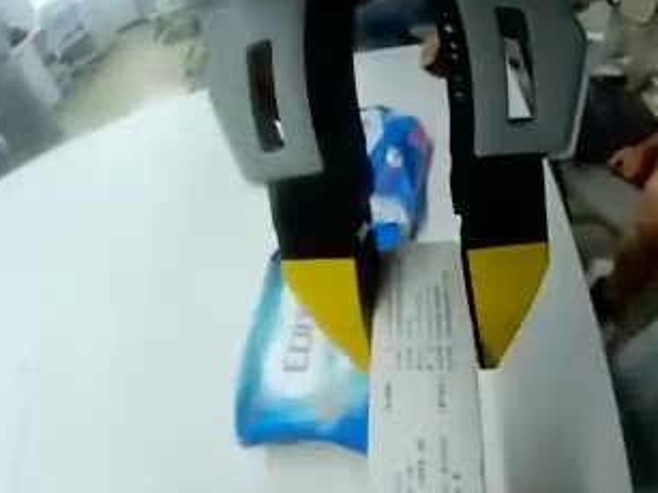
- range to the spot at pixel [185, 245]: 47.3 centimeters.
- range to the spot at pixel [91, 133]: 77.4 centimeters.
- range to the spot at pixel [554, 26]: 8.2 centimeters.
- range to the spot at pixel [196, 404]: 34.8 centimeters.
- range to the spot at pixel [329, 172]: 11.2 centimeters.
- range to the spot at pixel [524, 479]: 24.3 centimeters.
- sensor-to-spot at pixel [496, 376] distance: 29.5 centimeters.
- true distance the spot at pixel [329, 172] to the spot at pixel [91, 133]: 83.8 centimeters.
